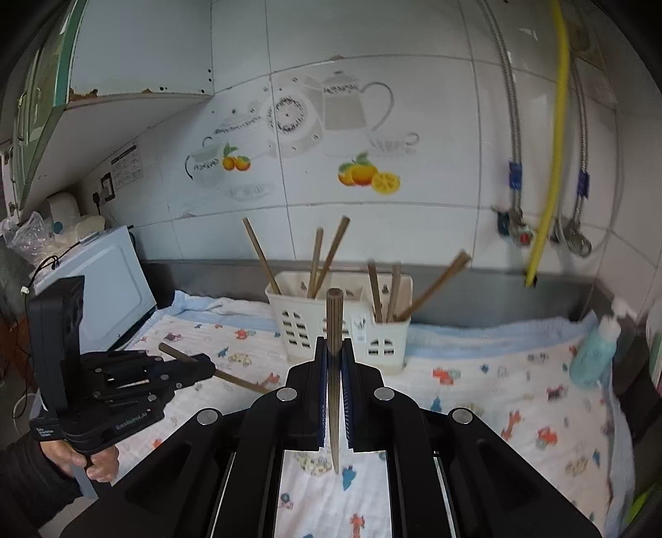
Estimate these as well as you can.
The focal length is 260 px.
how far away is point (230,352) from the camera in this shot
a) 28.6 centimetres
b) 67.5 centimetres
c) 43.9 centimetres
c
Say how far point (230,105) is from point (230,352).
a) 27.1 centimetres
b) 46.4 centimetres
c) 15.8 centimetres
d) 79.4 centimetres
b
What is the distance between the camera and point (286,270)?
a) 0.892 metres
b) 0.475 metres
b
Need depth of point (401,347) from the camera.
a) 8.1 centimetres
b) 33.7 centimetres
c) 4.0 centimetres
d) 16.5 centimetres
b
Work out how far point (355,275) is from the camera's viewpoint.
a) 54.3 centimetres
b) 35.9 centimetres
b
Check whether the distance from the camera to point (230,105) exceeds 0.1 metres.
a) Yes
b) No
a
